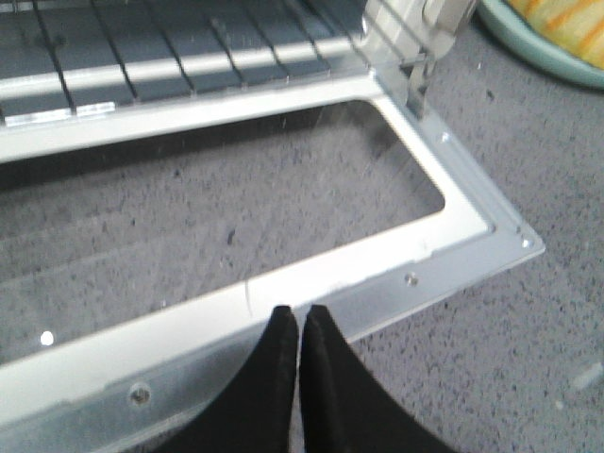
the point at column 556, row 359 further than 53 centimetres from cam
A. No
B. Yes
A
What's the depth of the point at column 112, row 302 in this frame?
A. 37 centimetres
B. 21 centimetres
B
From this vantage point, how far off is the point at column 73, row 404?
A. 15 centimetres
B. 7 centimetres
C. 5 centimetres
D. 10 centimetres
A
Find the depth of the point at column 442, row 298.
A. 15 centimetres
B. 21 centimetres
B
Is the point at column 518, row 204 less than 46 centimetres out from the lens?
A. Yes
B. No
A
Where along the depth axis is the point at column 578, row 389, counting from the camera?
A. 24 centimetres
B. 38 centimetres
A
What's the range from the camera to the point at column 370, row 213?
A. 19 centimetres
B. 27 centimetres
B
